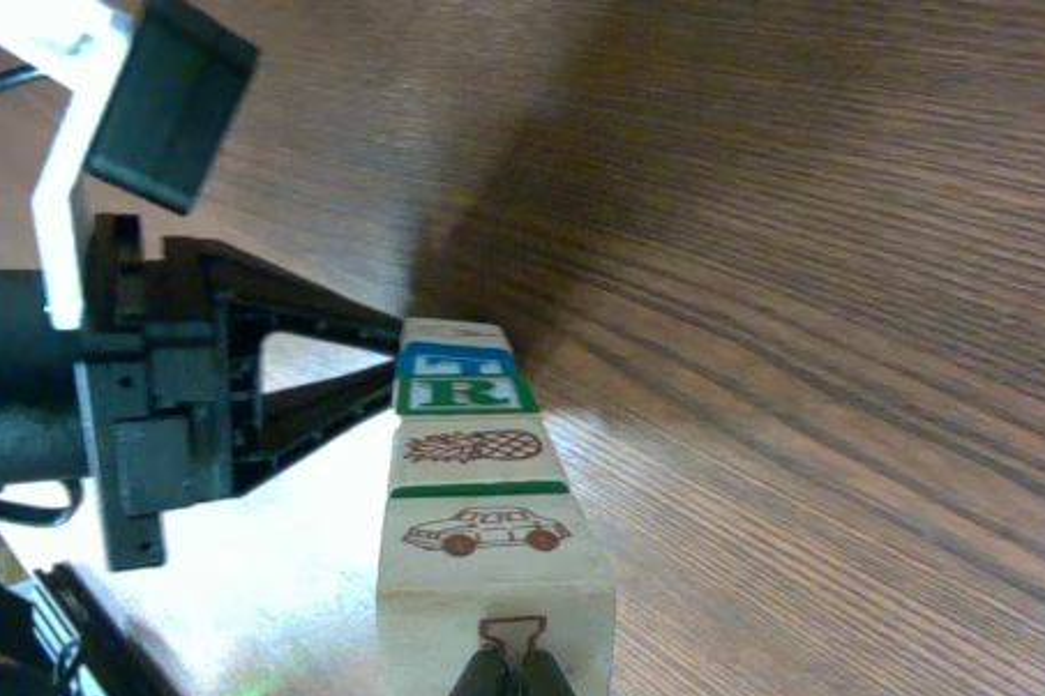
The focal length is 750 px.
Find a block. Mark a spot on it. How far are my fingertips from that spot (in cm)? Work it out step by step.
Where the fingertips would meet: at (506, 687), depth ≈ 9.5 cm
Block: at (497, 572), depth ≈ 9.4 cm
Ahead = object depth − fingertip depth = 9.4 − 9.5 = -0.1 cm
Right of the fingertips ≈ -0.1 cm
Down from the fingertips ≈ -1.5 cm
Straight-line distance = √(ahead² + right² + down²) = √((-0.1)² + (-0.1)² + (-1.5)²) = 1.5 cm
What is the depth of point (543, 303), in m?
0.222
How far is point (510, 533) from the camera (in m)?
0.104
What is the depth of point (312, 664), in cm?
34.3
